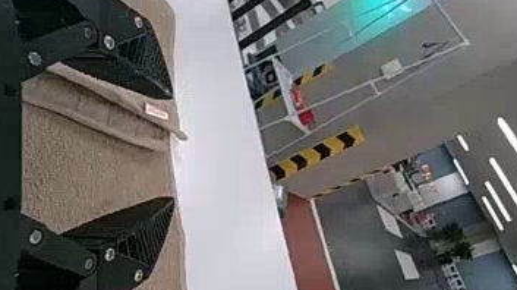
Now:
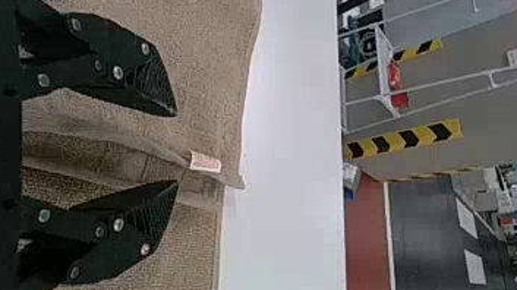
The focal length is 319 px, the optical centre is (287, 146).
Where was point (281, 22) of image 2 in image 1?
[191, 30]
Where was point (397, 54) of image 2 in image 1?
[297, 80]
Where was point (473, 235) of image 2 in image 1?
[399, 235]
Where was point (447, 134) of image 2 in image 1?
[352, 140]
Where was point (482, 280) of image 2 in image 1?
[416, 275]
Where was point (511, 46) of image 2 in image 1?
[383, 60]
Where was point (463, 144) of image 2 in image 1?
[367, 146]
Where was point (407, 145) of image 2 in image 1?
[322, 157]
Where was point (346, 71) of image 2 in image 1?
[255, 102]
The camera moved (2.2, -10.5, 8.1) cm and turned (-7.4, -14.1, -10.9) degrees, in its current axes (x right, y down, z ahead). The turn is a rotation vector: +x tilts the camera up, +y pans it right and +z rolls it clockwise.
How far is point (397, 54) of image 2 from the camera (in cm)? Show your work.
In image 1: (297, 80)
Lens distortion: small
Corrected for the turn = (297, 80) rotated by (7.4, 14.1, 10.9) degrees = (397, 43)
Disparity in y = 43 - 54 = -11 px
Pixels from centre = 43 - 146 = -103 px
Depth = (focal length * move down - pixels from centre * move ahead) / disparity = (319 * (-10.5) - (-103) * 8.1) / (-11) = (-3349.5 - (-834.3)) / (-11) = -2515.2 / (-11) = 228.7 cm
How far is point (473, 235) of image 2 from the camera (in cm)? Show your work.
In image 1: (399, 235)
Lens distortion: small
Corrected for the turn = (399, 235) rotated by (7.4, 14.1, 10.9) degrees = (474, 229)
Disparity in y = 229 - 235 = -6 px, too small to triangulate
Estimated depth: about 685.1 cm
